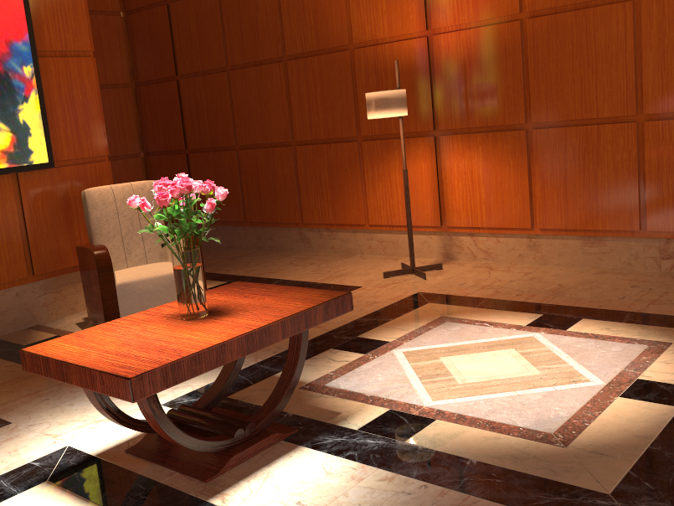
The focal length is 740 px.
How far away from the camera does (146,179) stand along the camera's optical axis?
8686 mm

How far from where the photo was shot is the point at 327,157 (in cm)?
688

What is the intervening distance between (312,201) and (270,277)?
1.14 metres

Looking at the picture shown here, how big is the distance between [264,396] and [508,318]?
167 centimetres

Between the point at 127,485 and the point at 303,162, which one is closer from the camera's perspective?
the point at 127,485

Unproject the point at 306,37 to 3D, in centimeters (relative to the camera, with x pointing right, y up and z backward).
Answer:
(-28, 197, -675)

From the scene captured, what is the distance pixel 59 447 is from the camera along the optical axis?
3.20 meters

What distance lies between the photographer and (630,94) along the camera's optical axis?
5094 millimetres

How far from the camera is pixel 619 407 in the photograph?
3.10 metres

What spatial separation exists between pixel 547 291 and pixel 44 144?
3.67 m

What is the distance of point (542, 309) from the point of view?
460cm

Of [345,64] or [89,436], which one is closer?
[89,436]

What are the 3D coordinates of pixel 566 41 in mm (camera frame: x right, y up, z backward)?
(1623, 1498, -5287)

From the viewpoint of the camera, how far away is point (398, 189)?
6.45m

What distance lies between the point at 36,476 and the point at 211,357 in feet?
3.19

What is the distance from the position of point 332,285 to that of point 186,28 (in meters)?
3.62

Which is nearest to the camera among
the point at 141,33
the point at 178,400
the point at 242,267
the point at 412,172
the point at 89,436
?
the point at 89,436

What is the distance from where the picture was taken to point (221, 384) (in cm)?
337

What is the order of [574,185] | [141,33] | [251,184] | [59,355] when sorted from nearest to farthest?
[59,355]
[574,185]
[251,184]
[141,33]

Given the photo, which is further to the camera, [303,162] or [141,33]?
[141,33]

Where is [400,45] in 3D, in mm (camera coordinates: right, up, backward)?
(526, 1719, -6144)

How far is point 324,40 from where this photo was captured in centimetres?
663

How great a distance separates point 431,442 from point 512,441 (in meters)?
0.31
